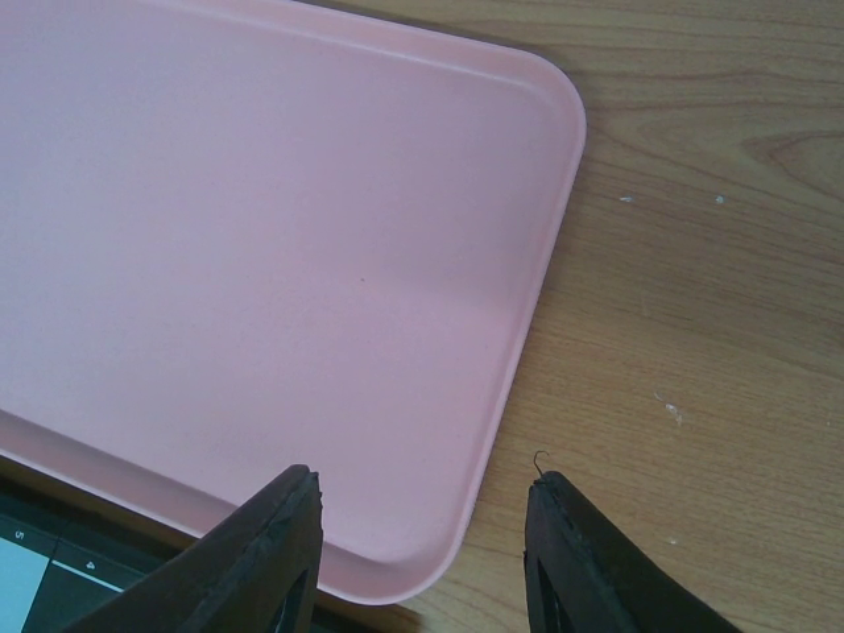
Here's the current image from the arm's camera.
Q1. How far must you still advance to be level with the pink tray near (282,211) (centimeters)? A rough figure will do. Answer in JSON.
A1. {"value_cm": 15}

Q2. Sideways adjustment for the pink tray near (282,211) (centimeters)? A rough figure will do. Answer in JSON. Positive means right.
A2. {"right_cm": -6}

